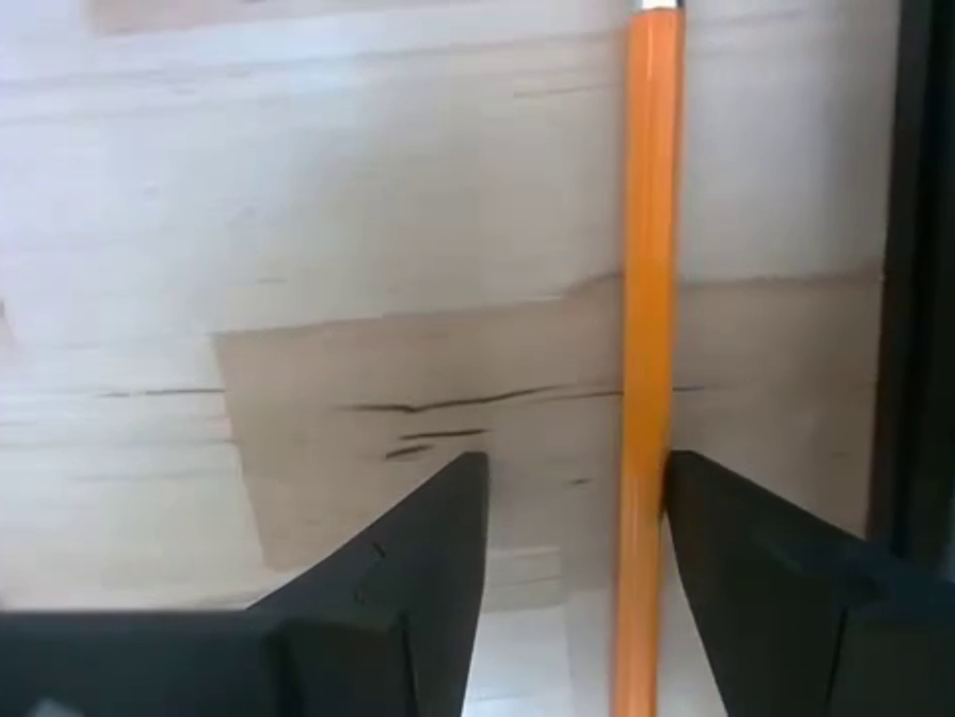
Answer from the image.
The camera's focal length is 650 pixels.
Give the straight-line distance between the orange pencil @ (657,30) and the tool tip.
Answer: 0.067 m.
